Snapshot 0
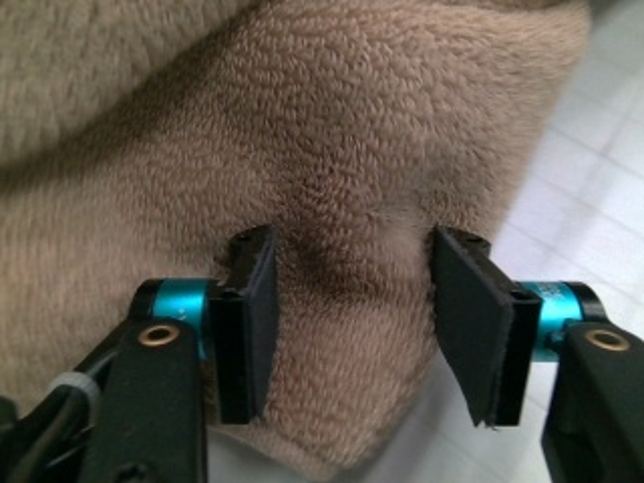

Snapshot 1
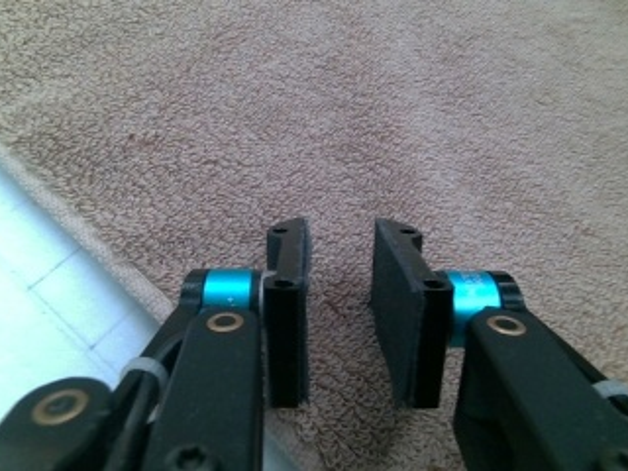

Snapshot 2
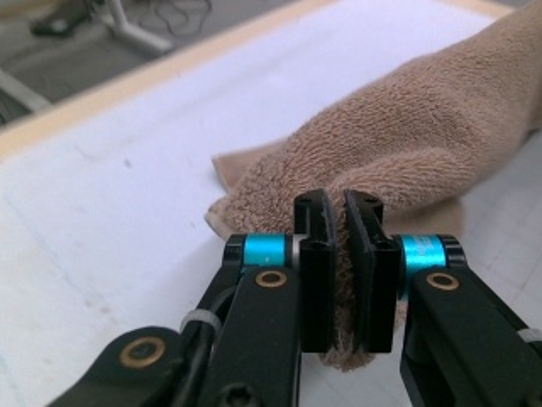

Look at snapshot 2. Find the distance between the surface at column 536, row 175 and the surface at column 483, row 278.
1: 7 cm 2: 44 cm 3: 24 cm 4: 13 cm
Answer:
4
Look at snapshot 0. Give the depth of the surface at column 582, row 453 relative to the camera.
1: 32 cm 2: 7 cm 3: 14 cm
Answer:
2
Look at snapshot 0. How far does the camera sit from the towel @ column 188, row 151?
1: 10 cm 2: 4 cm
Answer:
1
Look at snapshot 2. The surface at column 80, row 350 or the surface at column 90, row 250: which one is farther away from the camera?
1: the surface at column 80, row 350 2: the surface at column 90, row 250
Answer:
2
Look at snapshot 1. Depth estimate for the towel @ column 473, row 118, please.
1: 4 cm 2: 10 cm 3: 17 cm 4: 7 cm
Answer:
3
